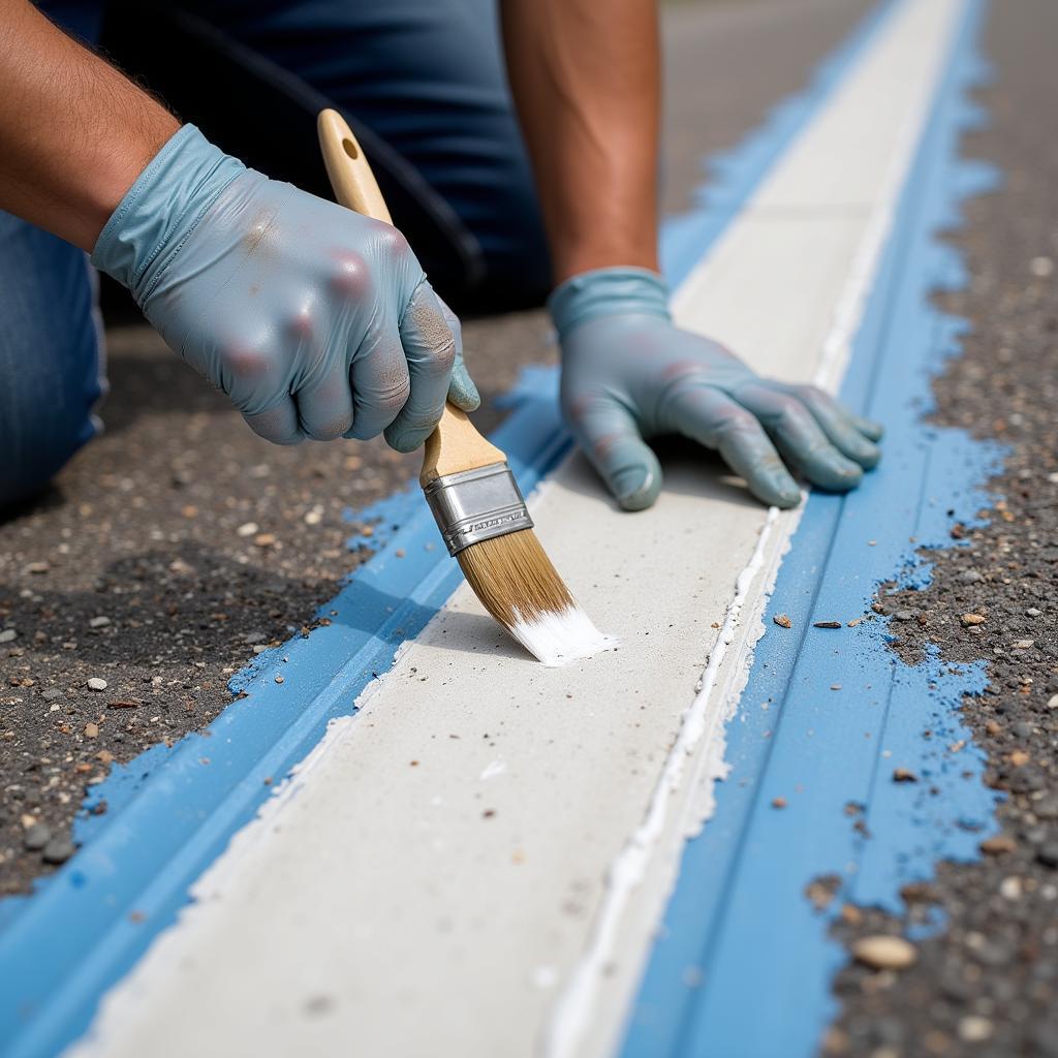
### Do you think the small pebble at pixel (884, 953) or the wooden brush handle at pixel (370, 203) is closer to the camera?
The small pebble.

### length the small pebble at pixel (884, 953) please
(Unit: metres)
0.018 metres.

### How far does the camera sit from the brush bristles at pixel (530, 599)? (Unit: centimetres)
55.7 centimetres.

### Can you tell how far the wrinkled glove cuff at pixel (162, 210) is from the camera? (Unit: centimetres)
54.0 centimetres.

